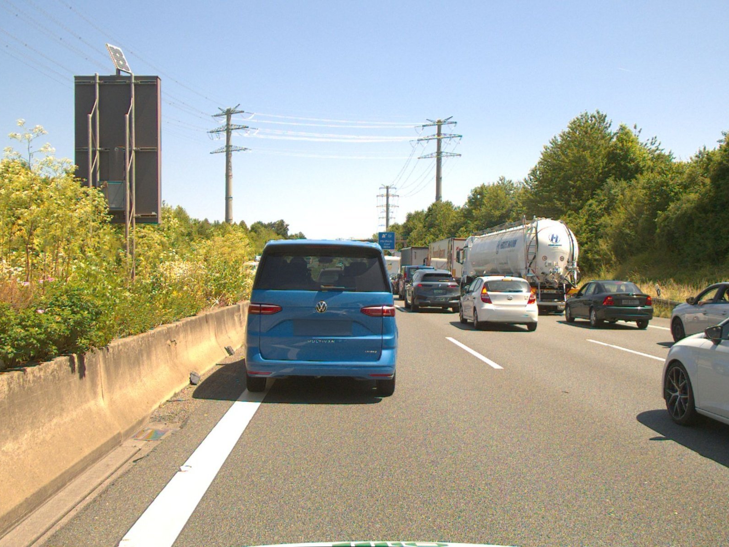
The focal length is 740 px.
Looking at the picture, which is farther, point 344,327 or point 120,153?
point 120,153

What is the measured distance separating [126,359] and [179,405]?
1.01 m

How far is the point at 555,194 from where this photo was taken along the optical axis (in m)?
65.5

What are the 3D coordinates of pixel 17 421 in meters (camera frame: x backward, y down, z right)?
(-4.80, 0.93, -2.28)

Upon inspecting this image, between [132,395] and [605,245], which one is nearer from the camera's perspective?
[132,395]

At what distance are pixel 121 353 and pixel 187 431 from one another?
1.04 meters

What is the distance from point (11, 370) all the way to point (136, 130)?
6344mm

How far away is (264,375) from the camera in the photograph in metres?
8.46

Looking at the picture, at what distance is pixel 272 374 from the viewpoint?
8530mm

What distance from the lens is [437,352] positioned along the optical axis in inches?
565

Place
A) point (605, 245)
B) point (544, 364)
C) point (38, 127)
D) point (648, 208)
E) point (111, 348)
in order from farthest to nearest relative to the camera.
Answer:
1. point (605, 245)
2. point (648, 208)
3. point (544, 364)
4. point (111, 348)
5. point (38, 127)

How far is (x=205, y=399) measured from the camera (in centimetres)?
865

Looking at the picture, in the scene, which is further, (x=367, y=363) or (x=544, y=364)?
(x=544, y=364)

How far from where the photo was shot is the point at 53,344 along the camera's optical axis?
5438mm

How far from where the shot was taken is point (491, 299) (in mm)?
20489

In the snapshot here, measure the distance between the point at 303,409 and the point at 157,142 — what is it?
4888 millimetres

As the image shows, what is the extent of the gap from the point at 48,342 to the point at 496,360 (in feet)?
29.5

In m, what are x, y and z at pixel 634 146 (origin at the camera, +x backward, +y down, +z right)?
(-64.97, -10.65, 23.71)

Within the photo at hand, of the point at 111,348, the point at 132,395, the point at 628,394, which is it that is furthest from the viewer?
the point at 628,394

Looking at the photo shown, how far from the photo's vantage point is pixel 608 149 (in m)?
64.6

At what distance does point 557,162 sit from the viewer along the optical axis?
236 feet

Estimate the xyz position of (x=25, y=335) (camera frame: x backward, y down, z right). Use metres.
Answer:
(-5.04, 0.41, -2.34)

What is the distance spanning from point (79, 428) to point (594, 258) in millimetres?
55637
